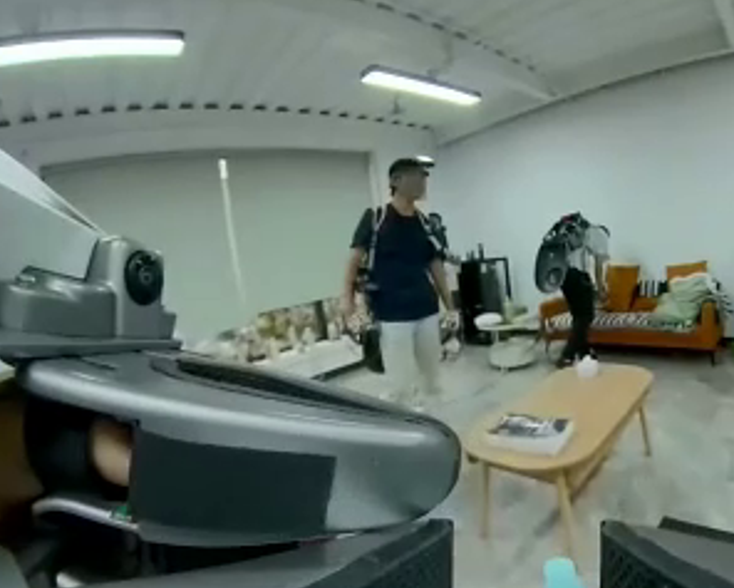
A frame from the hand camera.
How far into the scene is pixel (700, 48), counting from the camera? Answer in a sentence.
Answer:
I'd estimate 2.04 m.
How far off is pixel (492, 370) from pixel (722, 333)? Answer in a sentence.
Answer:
That's roughly 2.13 m.
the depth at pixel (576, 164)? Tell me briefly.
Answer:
3.38 m, roughly.
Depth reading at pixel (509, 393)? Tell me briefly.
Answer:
Maybe 2.62 m.
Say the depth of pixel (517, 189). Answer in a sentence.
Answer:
It's 4.03 m away.
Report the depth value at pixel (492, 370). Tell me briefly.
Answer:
Maybe 3.20 m.
